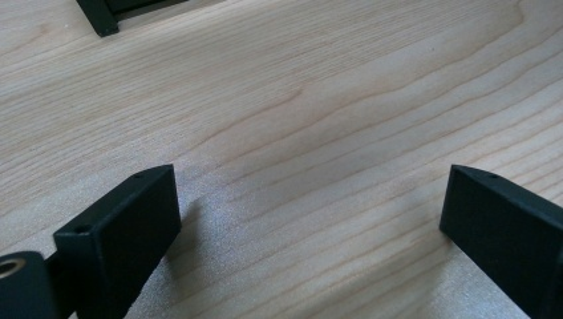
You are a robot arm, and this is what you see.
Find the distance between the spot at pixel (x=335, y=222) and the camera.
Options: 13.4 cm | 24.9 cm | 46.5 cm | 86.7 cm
13.4 cm
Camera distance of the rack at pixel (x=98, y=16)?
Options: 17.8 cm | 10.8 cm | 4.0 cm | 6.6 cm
17.8 cm
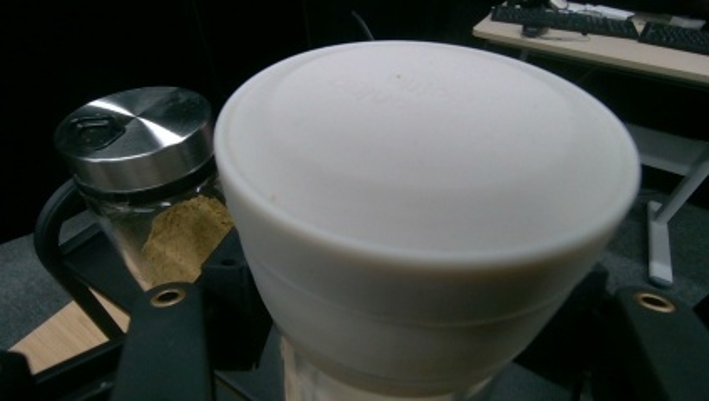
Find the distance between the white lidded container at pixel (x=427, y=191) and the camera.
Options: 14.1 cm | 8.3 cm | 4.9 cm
4.9 cm
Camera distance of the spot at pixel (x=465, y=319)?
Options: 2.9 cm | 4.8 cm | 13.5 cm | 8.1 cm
4.8 cm
